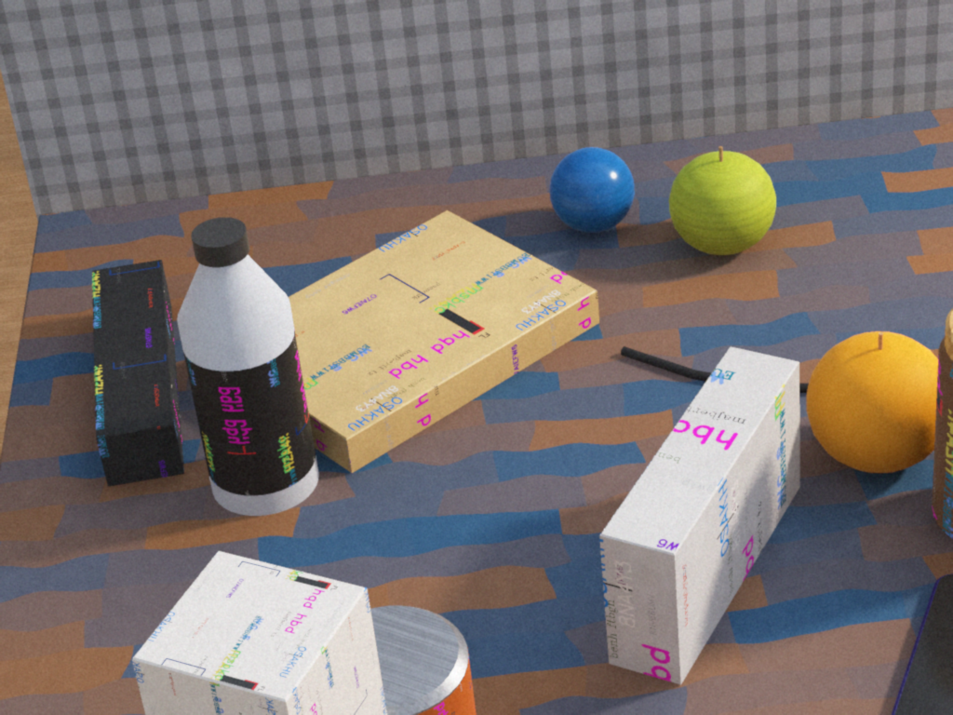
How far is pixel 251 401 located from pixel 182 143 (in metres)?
0.414

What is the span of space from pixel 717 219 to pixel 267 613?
591 millimetres

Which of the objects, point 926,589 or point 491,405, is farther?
point 491,405

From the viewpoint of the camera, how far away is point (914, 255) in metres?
1.415

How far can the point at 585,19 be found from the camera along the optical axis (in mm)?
1544

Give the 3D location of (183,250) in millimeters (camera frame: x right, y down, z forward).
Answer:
(-200, -73, 1499)

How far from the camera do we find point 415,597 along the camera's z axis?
1193 millimetres

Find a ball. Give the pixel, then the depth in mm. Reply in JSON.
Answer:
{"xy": [592, 190], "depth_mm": 1433}

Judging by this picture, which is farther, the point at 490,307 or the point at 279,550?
the point at 490,307

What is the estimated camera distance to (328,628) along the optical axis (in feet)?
2.888

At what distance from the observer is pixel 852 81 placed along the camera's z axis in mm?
1590

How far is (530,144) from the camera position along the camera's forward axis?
1.600m

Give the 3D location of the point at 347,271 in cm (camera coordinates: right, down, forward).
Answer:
(-8.3, -5.5, 141.2)

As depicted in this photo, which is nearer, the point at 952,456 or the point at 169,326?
the point at 952,456

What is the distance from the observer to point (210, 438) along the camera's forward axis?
1239 mm

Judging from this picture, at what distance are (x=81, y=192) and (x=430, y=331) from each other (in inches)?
14.61

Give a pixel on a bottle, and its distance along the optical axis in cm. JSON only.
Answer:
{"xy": [246, 377], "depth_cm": 120.4}

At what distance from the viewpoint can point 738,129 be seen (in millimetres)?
1606

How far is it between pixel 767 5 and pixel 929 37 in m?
0.124
